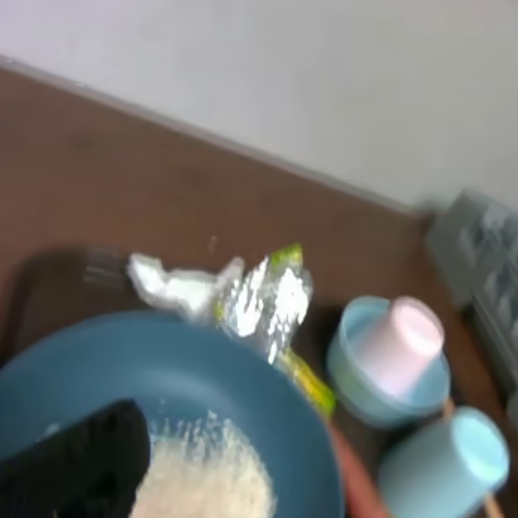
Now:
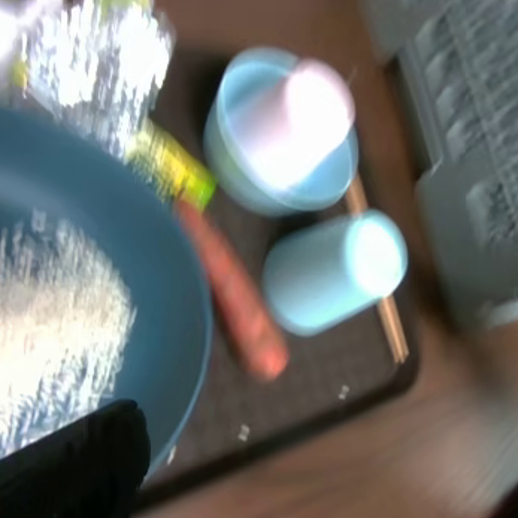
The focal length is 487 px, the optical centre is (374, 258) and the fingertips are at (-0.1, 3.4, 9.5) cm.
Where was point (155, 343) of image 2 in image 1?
out of view
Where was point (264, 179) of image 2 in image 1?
[381, 388]
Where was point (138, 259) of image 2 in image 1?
[282, 451]
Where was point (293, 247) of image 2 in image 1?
[405, 450]
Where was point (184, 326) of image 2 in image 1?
[320, 507]
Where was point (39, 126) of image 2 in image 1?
[225, 343]
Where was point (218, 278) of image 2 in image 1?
[347, 471]
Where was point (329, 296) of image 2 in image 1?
[441, 489]
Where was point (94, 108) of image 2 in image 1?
[258, 337]
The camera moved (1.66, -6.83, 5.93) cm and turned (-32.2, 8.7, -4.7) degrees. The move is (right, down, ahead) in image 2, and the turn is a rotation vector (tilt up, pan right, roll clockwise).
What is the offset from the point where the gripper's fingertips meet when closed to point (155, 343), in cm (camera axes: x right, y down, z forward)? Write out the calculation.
In image 1: out of view, so can't triangulate
Estimated depth ~ 26.8 cm
Right of the camera = (x - centre x) * depth / focal length = (155 - 374) * 26.8 / 487 = -12.1 cm
Down from the camera = (y - centre y) * depth / focal length = (343 - 258) * 26.8 / 487 = 4.7 cm
From the fingertips = (right, down, depth) - fingertips = (-12.1, 4.7, 26.8) - (-0.1, 3.4, 9.5) = (-12.0, 1.3, 17.3) cm
Between the fingers? no
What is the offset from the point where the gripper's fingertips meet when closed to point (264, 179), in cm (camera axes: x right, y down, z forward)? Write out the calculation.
In image 1: (381, 388)
Lens distortion: small
With the camera's turn undone = (381, 388) rotated by (32.2, -8.7, 4.7) degrees = (305, 103)
Parallax in y = 103 - 179 = -76 px
Pixels from centre = 103 - 258 = -155 px
Depth = (focal length * move down - pixels from centre * move ahead) / parallax = (487 * (-6.83) - (-155) * 5.93) / (-76) = (-3326.21 - (-919.15)) / (-76) = -2407.06 / (-76) = 31.7 cm
Right of the camera = (x - centre x) * depth / focal length = (264 - 374) * 31.7 / 487 = -7.2 cm
Down from the camera = (y - centre y) * depth / focal length = (179 - 258) * 31.7 / 487 = -5.1 cm
From the fingertips = (right, down, depth) - fingertips = (-7.2, -5.1, 31.7) - (-0.1, 3.4, 9.5) = (-7.1, -8.5, 22.2) cm
Between the fingers? no
